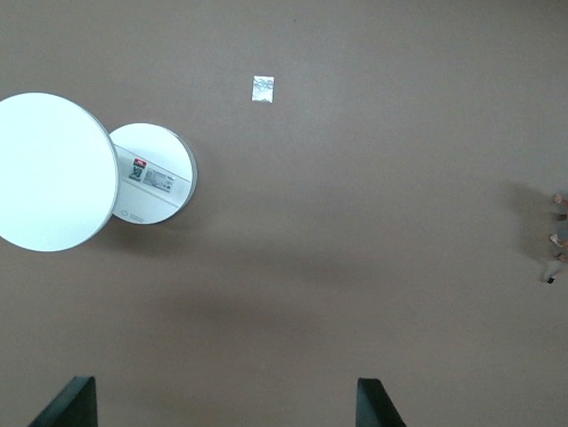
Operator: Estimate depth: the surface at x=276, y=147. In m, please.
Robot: 0.540
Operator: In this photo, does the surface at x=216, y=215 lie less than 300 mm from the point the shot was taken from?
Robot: No
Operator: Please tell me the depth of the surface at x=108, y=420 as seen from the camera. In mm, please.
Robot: 568
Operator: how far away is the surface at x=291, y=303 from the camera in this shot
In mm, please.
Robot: 563
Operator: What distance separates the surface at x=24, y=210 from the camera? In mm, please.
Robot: 316
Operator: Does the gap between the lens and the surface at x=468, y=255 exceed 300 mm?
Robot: Yes
